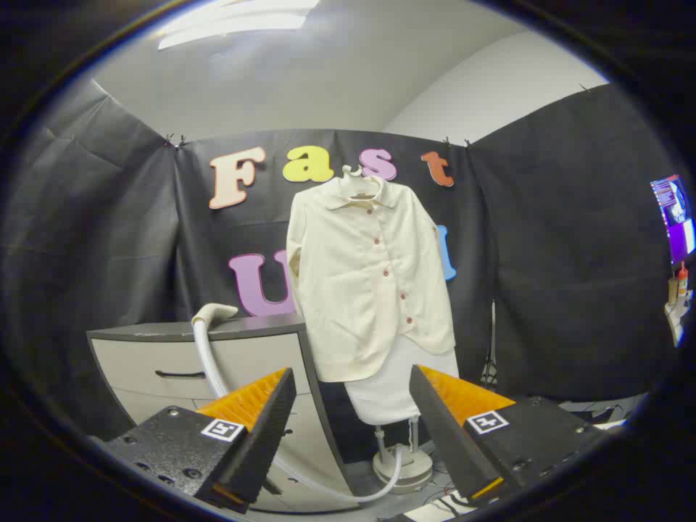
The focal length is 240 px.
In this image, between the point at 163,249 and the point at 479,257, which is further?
the point at 479,257

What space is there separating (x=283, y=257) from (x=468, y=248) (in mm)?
915

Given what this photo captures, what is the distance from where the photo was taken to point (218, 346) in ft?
1.139

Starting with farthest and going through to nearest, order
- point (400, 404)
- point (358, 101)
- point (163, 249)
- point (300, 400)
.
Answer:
point (358, 101)
point (163, 249)
point (400, 404)
point (300, 400)

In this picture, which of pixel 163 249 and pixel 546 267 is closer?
pixel 163 249

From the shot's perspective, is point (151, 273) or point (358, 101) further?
point (358, 101)

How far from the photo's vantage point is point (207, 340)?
1.084 feet

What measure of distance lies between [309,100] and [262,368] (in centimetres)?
240.1

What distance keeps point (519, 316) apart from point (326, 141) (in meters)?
1.461

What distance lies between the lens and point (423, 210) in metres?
0.696

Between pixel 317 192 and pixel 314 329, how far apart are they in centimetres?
43.4

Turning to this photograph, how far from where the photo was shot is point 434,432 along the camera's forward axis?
0.269 ft

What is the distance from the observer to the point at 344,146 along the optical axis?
108.6cm

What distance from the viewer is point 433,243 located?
26.05 inches

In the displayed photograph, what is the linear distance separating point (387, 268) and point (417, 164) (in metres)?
0.907

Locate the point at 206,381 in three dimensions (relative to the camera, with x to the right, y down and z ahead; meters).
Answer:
(-0.264, 0.252, 0.328)

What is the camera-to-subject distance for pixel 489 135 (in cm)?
112.4

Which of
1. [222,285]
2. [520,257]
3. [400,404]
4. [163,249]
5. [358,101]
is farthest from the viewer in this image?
[358,101]

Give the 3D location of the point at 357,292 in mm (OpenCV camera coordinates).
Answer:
(24, 90, 585)

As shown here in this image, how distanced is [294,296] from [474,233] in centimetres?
102.9

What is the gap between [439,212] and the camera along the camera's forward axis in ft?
3.791

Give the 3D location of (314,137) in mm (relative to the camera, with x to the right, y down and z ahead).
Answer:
(-174, -721, 1047)

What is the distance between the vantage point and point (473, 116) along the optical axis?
1267 millimetres
